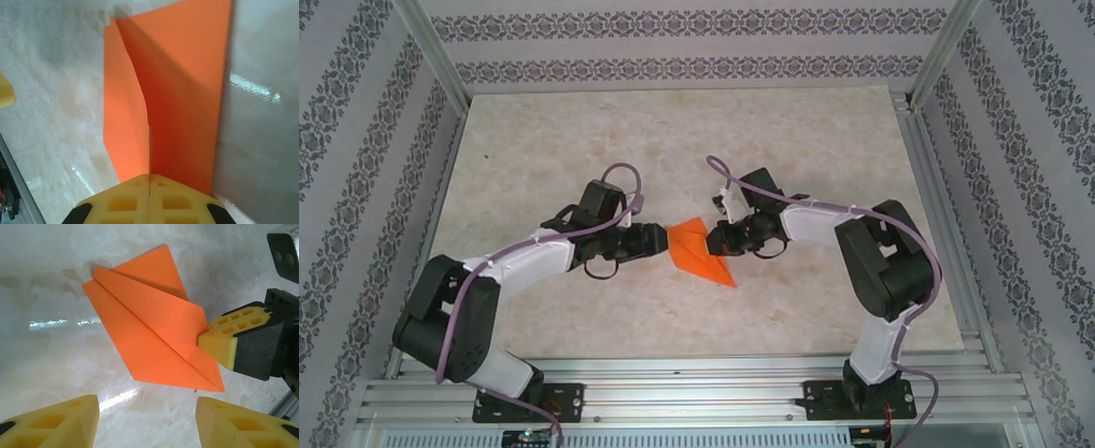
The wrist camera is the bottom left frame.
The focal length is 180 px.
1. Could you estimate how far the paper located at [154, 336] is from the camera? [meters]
approximately 0.164 m
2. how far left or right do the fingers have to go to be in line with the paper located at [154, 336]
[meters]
0.006 m right
